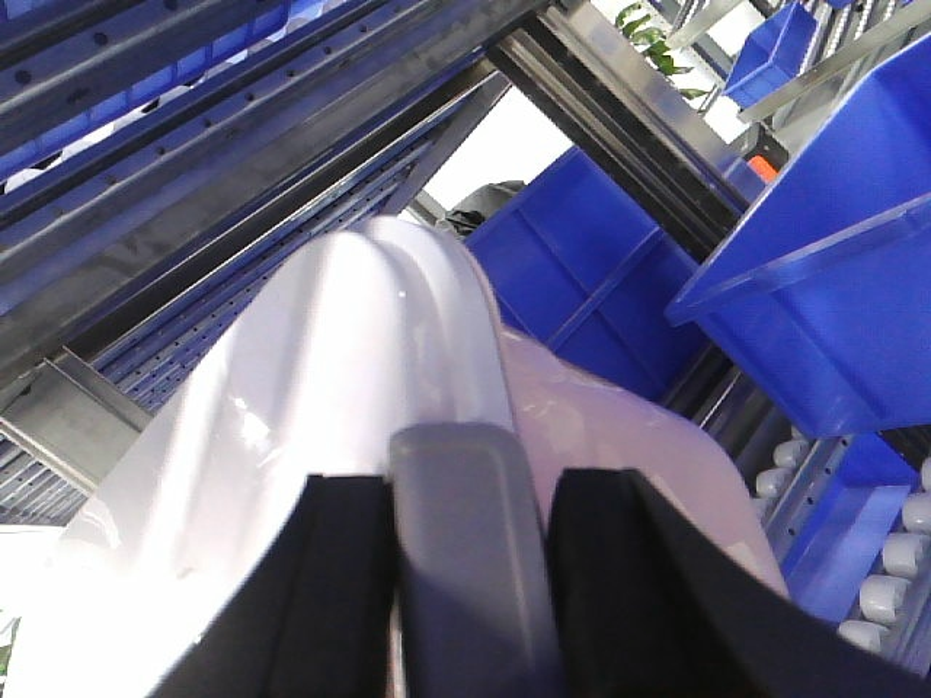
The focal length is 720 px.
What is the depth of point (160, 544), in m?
0.165
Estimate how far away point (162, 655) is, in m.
0.149
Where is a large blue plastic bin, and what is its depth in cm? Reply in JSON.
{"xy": [584, 269], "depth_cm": 92.3}
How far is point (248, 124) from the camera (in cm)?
55.5
